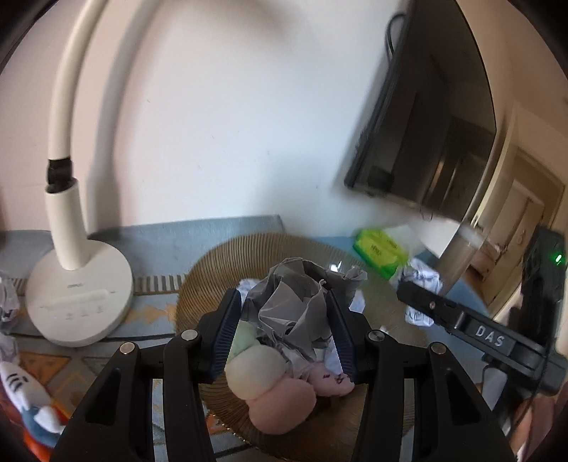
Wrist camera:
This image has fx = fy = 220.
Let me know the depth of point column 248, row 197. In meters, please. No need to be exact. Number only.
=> 0.34
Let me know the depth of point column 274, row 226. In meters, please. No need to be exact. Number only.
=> 0.37
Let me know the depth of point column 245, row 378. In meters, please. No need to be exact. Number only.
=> 0.11
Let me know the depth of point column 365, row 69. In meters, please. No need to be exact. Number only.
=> 0.28
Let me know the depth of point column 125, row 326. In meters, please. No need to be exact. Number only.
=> 0.17
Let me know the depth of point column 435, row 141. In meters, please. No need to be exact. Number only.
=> 0.32
